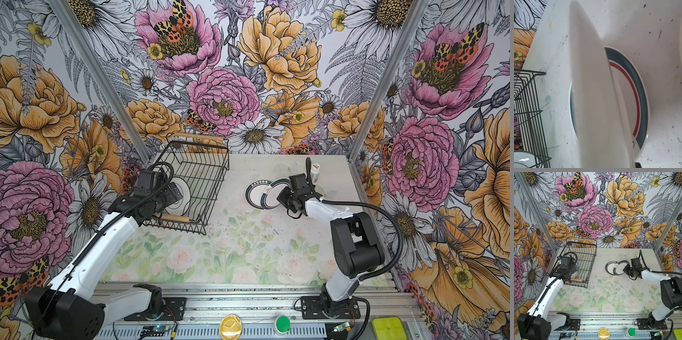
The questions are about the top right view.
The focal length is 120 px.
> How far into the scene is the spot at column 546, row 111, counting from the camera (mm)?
413 millimetres
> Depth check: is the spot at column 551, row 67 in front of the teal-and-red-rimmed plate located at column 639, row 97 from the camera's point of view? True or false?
False
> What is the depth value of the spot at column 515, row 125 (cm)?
75.1 centimetres
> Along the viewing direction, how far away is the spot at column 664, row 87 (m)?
0.132 metres
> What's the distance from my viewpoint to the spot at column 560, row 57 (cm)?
33.3 centimetres
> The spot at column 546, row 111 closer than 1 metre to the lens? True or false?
True
